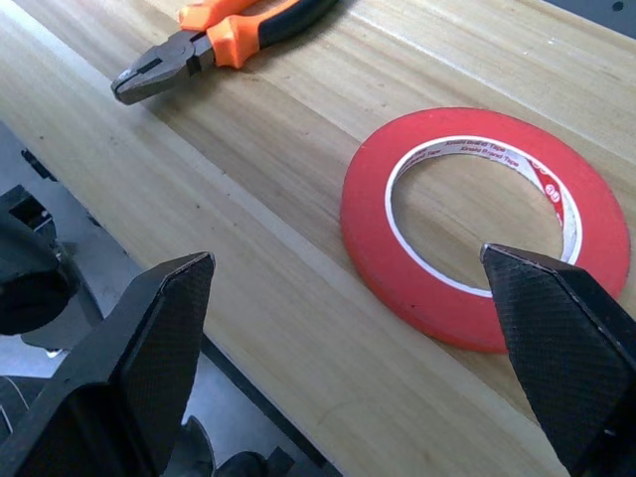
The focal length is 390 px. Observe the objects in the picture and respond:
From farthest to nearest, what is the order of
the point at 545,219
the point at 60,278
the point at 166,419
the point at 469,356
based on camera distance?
the point at 60,278 → the point at 545,219 → the point at 469,356 → the point at 166,419

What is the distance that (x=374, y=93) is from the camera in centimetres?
21.4

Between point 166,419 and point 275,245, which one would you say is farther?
point 275,245

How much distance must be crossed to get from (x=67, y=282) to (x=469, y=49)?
49.5 centimetres

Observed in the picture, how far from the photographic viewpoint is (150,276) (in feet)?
0.26

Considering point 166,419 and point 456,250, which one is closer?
point 166,419

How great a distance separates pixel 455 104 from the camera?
21.1cm

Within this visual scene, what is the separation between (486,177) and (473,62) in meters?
0.09

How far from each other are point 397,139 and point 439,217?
0.140 ft

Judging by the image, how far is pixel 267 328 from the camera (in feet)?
0.49

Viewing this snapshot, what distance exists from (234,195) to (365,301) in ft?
0.25

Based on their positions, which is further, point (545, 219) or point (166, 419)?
point (545, 219)

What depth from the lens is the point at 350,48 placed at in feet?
0.77

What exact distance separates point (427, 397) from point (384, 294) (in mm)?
39

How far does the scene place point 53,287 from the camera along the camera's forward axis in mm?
459

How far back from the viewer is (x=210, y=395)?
29.60 inches

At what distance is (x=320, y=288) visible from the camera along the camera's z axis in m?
0.16

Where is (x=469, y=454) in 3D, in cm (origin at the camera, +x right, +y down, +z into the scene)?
(5.2, 7.3, 12.7)

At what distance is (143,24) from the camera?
24.2cm

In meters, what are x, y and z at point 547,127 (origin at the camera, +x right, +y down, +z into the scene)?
(0.124, -0.057, 0.203)

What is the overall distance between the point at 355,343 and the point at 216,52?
0.17 meters

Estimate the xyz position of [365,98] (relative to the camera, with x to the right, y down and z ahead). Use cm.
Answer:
(2.9, -7.5, 21.2)

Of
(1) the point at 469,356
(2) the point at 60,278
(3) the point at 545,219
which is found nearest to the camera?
(1) the point at 469,356
